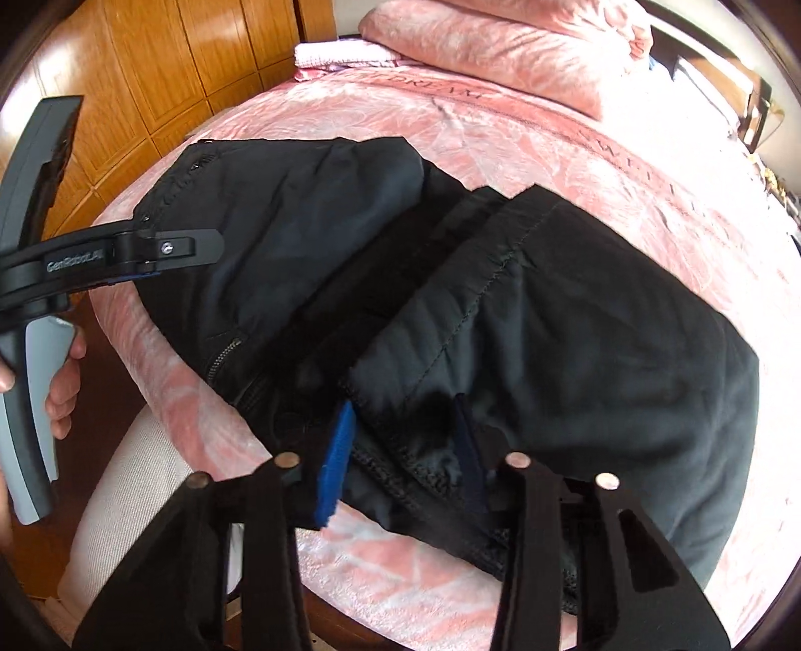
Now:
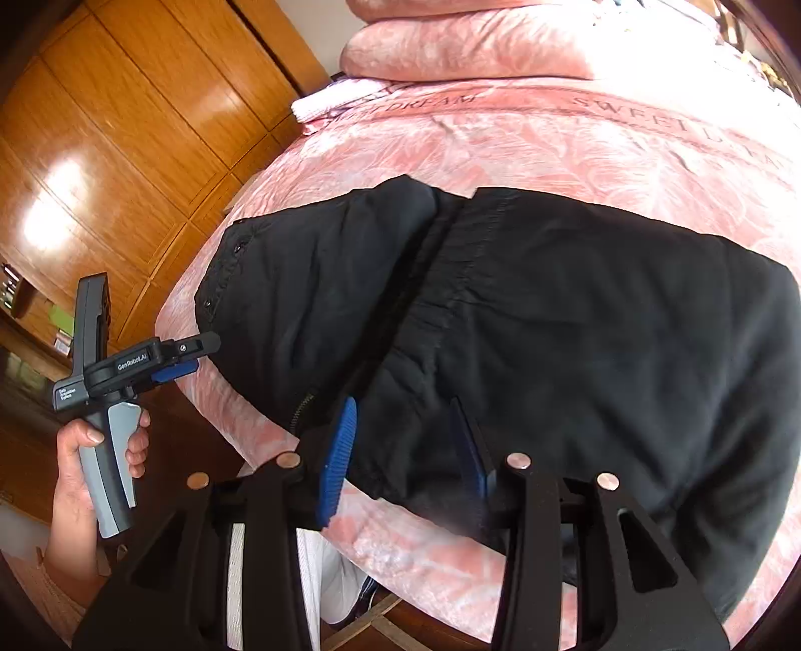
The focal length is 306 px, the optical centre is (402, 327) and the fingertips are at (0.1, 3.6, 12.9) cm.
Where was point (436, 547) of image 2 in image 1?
[362, 541]
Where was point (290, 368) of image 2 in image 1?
[219, 305]
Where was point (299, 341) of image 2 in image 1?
[237, 276]
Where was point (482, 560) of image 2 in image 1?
[413, 560]
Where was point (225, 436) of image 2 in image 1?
[130, 371]
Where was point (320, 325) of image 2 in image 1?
[265, 263]
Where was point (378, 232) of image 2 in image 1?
[357, 183]
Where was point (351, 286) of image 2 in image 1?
[312, 228]
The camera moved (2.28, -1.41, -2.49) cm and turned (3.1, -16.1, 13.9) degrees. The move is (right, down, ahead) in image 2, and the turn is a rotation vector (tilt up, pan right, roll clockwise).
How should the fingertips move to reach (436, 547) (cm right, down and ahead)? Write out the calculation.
In image 1: (362, 541)
Lens distortion: too large to triangulate
Depth ≈ 14.9 cm
Right of the camera ≈ 2.1 cm
Down from the camera ≈ 13.3 cm
From the fingertips = (right, down, depth) - fingertips = (2.1, 13.3, 14.9) - (0.1, 3.6, 12.9) = (2.0, 9.7, 2.0) cm
Would the fingertips close on that exact spot? no
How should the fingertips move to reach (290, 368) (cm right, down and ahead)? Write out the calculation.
In image 1: (219, 305)
Lens distortion: too large to triangulate
Depth ≈ 22.8 cm
Right of the camera ≈ -8.8 cm
Down from the camera ≈ 3.2 cm
From the fingertips = (right, down, depth) - fingertips = (-8.8, 3.2, 22.8) - (0.1, 3.6, 12.9) = (-8.9, -0.4, 9.9) cm
Would the fingertips close on that exact spot? no
